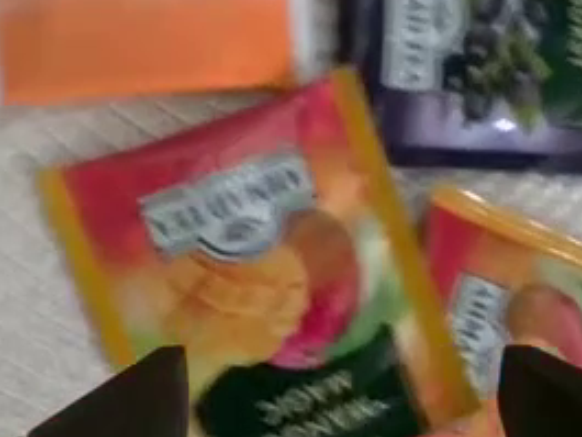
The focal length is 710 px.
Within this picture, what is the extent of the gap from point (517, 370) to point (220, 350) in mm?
61

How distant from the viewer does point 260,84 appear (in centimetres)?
14.5

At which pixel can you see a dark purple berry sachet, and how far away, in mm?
[497, 18], 161 mm

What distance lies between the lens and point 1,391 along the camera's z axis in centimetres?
12.9

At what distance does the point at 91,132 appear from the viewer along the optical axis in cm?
13.6

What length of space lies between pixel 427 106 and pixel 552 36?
3.6 centimetres

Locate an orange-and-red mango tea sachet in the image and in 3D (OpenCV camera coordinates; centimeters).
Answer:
[242,295], at (-1.0, 1.5, 14.1)

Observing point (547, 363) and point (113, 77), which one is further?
point (113, 77)

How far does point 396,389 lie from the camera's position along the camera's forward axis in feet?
0.487

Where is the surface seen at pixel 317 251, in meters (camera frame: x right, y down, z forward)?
(0.005, 0.007, 0.146)

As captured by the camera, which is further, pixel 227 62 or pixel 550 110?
pixel 550 110

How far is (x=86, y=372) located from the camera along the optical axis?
0.133 metres

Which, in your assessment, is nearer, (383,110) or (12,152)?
(12,152)

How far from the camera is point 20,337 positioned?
5.12 inches

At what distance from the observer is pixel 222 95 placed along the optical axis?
5.69 inches

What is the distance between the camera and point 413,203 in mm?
155

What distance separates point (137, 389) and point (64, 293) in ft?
0.172

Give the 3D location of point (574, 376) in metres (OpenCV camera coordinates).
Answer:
(0.036, 0.020, 0.090)
